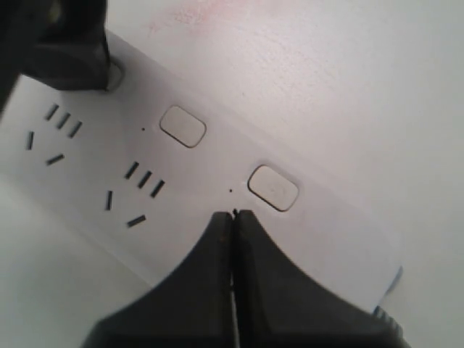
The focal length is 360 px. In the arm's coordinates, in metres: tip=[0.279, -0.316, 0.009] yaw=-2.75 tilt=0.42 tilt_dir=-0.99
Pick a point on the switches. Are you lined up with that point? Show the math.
Switches: at (272, 188)
Going straight down, the gripper lands at: (241, 236)
Gap right in the picture ≈ 0.014 m
Gap up in the picture ≈ 0.021 m
Picture right, in the arm's axes = (cos(yaw), sin(yaw)) = (cos(-2.75), sin(-2.75)) = (-0.924, -0.382)
Picture up, in the arm's axes = (-sin(yaw), cos(yaw)) = (0.382, -0.924)
Move = gap right * picture right + gap up * picture up = 0.014 * (-0.924, -0.382) + 0.021 * (0.382, -0.924) = (-0.005, -0.025) m
New position = tip + move = (0.279, -0.316) + (-0.005, -0.025) = (0.274, -0.341) m
Length of the move = sqrt((-0.005)^2 + (-0.025)^2) = 0.025 m
Lined up (within 0.02 m)? 0.025 >= 0.02, so no
